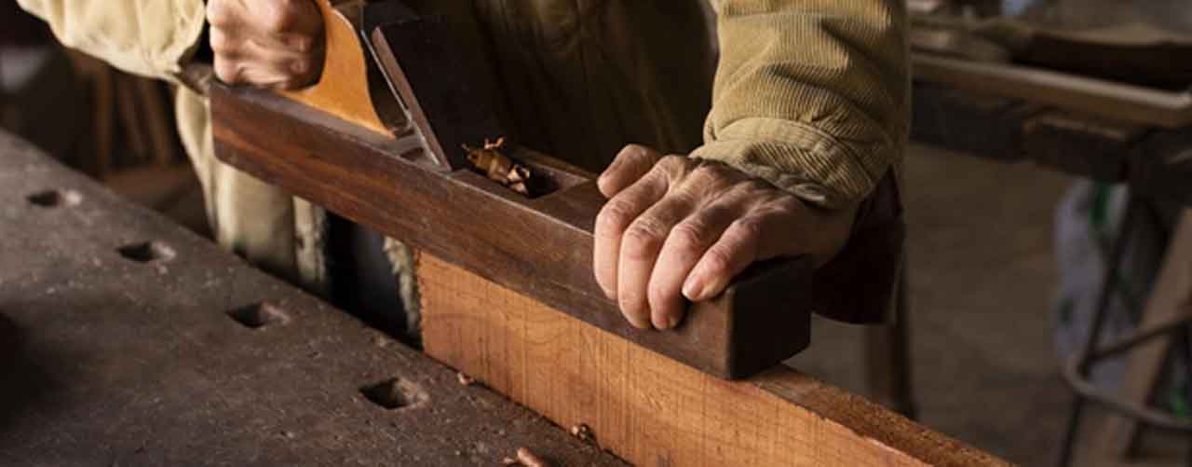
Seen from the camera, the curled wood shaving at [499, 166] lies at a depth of 154.5 centimetres.
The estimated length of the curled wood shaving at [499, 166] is 6.0 centimetres.
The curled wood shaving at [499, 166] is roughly 3.1 centimetres across.
